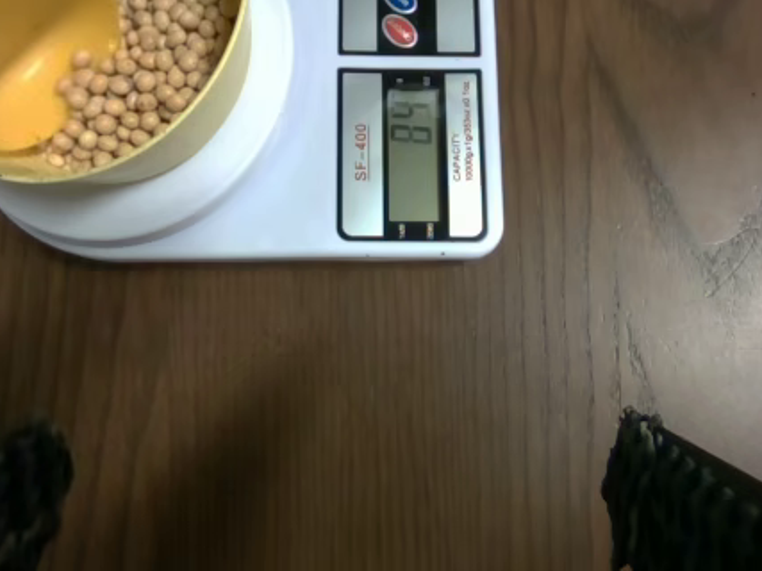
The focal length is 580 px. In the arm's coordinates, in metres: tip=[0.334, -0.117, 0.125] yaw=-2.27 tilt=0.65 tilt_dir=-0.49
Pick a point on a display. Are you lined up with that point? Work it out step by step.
Display: at (414, 104)
Going straight down, the gripper lands at: (389, 400)
Gap right in the picture ≈ 0.012 m
Gap up in the picture ≈ 0.110 m
Picture right, in the arm's axes = (cos(yaw), sin(yaw)) = (cos(-2.27), sin(-2.27)) = (-0.644, -0.765)
Picture up, in the arm's axes = (-sin(yaw), cos(yaw)) = (0.765, -0.644)
Move = gap right · picture right + gap up · picture up = 0.012 · (-0.644, -0.765) + 0.110 · (0.765, -0.644) = (0.076, -0.080) m
New position = tip + move = (0.334, -0.117) + (0.076, -0.080) = (0.410, -0.197) m
Length of the move = √(0.076² + (-0.080)²) = 0.110 m
Lined up (within 0.02 m)? 0.110 ≥ 0.02, so no
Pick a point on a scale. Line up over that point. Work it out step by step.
Scale: at (343, 170)
Going straight down, the gripper lands at: (389, 400)
Gap right in the picture ≈ -0.015 m
Gap up in the picture ≈ 0.084 m
Picture right, in the arm's axes = (cos(yaw), sin(yaw)) = (cos(-2.27), sin(-2.27)) = (-0.644, -0.765)
Picture up, in the arm's axes = (-sin(yaw), cos(yaw)) = (0.765, -0.644)
Move = gap right · picture right + gap up · picture up = -0.015 · (-0.644, -0.765) + 0.084 · (0.765, -0.644) = (0.074, -0.043) m
New position = tip + move = (0.334, -0.117) + (0.074, -0.043) = (0.408, -0.160) m
Length of the move = √(0.074² + (-0.043)²) = 0.086 m
Lined up before the move (within 0.02 m)? 0.086 ≥ 0.02, so no
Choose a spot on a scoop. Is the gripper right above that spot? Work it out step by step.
Scoop: at (6, 2)
Going straight down, the gripper lands at: (389, 400)
Gap right in the picture ≈ -0.127 m
Gap up in the picture ≈ 0.135 m
Picture right, in the arm's axes = (cos(yaw), sin(yaw)) = (cos(-2.27), sin(-2.27)) = (-0.644, -0.765)
Picture up, in the arm's axes = (-sin(yaw), cos(yaw)) = (0.765, -0.644)
Move = gap right · picture right + gap up · picture up = -0.127 · (-0.644, -0.765) + 0.135 · (0.765, -0.644) = (0.185, 0.010) m
New position = tip + move = (0.334, -0.117) + (0.185, 0.010) = (0.519, -0.107) m
Length of the move = √(0.185² + 0.010²) = 0.185 m
Lined up (within 0.02 m)? 0.185 ≥ 0.02, so no
